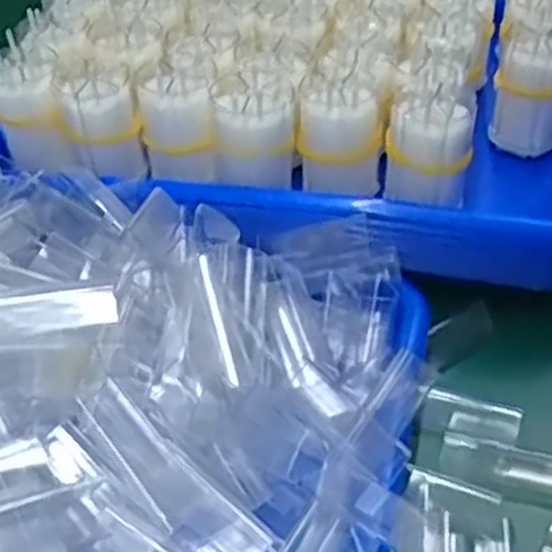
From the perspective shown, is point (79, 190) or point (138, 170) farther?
point (138, 170)

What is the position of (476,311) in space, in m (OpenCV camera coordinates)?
(0.097, 0.017, 0.404)

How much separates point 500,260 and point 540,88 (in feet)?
0.33

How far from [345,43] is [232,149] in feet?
0.30

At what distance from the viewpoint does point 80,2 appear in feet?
1.60

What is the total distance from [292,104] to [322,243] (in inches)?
2.69

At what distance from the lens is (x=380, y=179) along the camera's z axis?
43.9 cm

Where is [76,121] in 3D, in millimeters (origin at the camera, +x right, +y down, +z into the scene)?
(-98, -76, 418)

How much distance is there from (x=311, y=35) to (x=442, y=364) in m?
0.20

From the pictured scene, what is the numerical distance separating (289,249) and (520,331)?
4.69 inches

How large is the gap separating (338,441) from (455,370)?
0.09 m

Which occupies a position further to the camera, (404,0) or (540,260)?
(404,0)

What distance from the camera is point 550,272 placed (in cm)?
39.7

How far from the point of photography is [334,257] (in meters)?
0.40

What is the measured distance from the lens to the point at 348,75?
42.3cm

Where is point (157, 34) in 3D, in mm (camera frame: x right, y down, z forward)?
(-65, -132, 467)

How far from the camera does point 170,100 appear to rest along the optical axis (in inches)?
16.31

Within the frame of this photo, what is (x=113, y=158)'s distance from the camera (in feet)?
1.45

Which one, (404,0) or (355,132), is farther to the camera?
(404,0)

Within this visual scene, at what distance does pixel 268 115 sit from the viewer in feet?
1.32

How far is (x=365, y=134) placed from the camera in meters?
0.41
